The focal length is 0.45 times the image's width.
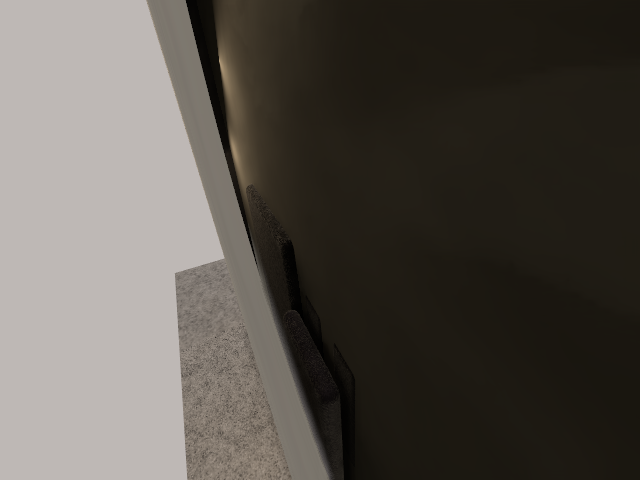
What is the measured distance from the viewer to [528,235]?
0.698ft

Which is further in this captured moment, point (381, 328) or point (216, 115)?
point (216, 115)

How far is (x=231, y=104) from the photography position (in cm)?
122.5

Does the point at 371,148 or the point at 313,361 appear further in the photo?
the point at 313,361

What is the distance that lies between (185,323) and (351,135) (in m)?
2.77

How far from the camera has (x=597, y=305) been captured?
18.4 centimetres

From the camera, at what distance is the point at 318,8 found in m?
0.39

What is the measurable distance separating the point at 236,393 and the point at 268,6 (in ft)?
7.38

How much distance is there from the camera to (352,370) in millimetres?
704

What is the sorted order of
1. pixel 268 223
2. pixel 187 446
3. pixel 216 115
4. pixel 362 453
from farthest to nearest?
pixel 187 446
pixel 216 115
pixel 268 223
pixel 362 453

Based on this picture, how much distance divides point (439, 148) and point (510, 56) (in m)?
0.09

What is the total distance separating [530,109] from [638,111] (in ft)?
0.17

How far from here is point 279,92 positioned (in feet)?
2.05

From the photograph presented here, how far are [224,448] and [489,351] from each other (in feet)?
6.88

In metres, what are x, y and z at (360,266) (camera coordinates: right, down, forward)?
(0.067, 0.044, 0.495)

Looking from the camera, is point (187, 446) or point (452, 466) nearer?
point (452, 466)

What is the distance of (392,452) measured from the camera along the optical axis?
0.61 meters

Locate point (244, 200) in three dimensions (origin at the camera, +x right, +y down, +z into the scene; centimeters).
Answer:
(-44.4, -23.2, 175.2)

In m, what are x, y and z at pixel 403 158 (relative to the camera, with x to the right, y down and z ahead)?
(0.088, -0.086, 0.316)

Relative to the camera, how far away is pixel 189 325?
8.788 feet

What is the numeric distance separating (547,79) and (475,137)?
0.191 feet

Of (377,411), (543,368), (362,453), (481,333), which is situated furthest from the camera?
(362,453)

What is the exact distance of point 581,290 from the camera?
0.19 m
